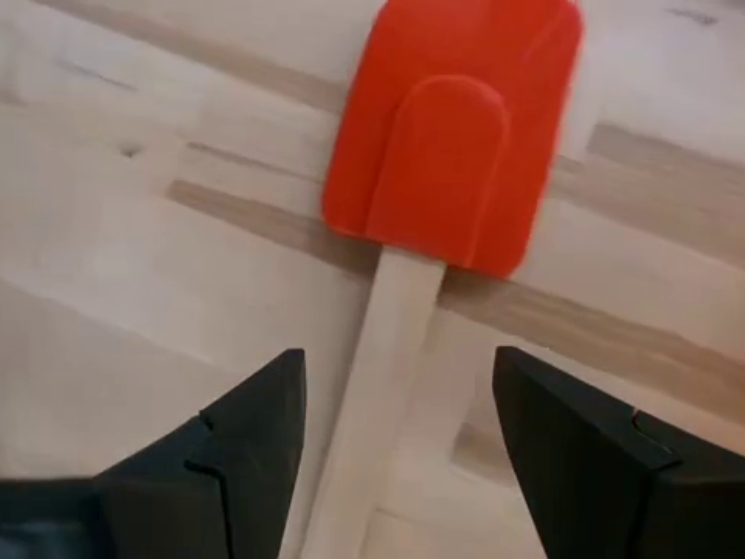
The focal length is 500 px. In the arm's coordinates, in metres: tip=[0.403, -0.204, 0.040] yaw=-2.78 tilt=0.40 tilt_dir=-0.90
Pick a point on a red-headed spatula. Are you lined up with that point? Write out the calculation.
Red-headed spatula: at (452, 132)
Going straight down, the gripper lands at: (414, 342)
Error right in the image ≈ 0.011 m
Error up in the image ≈ 0.061 m
Image right, in the arm's axes = (cos(yaw), sin(yaw)) = (cos(-2.78), sin(-2.78)) = (-0.935, -0.354)
Image up, in the arm's axes = (-sin(yaw), cos(yaw)) = (0.354, -0.935)
Move = error right · image right + error up · image up = 0.011 · (-0.935, -0.354) + 0.061 · (0.354, -0.935) = (0.011, -0.061) m
New position = tip + move = (0.403, -0.204) + (0.011, -0.061) = (0.414, -0.265) m
Distance to move = √(0.011² + (-0.061)²) = 0.062 m
Lined up (within 0.02 m)? 0.062 ≥ 0.02, so no
